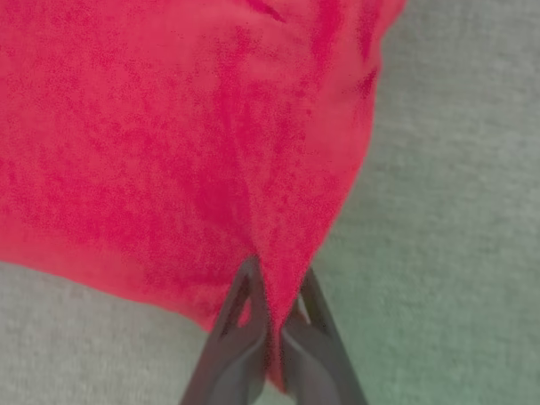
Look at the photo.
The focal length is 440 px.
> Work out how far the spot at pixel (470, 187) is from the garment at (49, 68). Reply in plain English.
~11.7 cm
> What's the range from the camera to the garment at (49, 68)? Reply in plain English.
It's 11.4 cm away.
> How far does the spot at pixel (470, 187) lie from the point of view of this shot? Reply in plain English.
The camera is 11.7 cm from the spot at pixel (470, 187).
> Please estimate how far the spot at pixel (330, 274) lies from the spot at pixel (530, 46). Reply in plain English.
Around 8.1 cm, point to point.
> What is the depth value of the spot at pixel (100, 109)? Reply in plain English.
Roughly 11.4 cm.
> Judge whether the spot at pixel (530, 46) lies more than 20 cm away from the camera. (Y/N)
N
